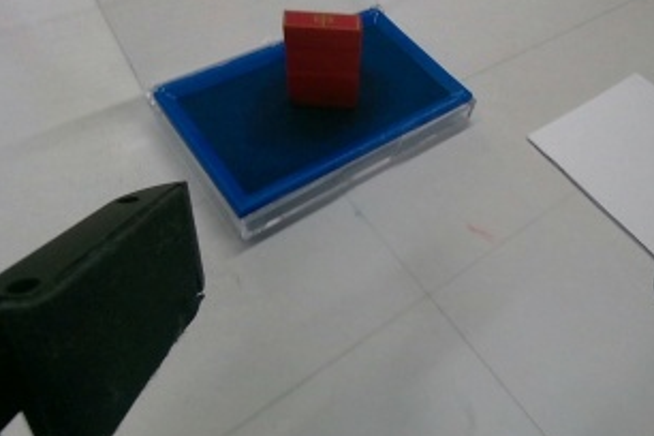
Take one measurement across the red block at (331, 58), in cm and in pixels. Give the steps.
True size ~ 3.2 cm
Endpoints: (287, 58), (360, 58)
Size in the image = 360 - 287 = 73 px
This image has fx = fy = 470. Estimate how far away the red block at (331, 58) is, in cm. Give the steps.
Depth = focal length * true size / size in the image = 470 * 3.2 / 73 = 20.6 cm
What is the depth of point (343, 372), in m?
0.175
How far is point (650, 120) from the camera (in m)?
0.269
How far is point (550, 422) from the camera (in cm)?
17.5
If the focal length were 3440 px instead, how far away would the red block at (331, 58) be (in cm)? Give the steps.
Depth = focal length * true size / size in the image = 3440 * 3.2 / 73 = 150.8 cm
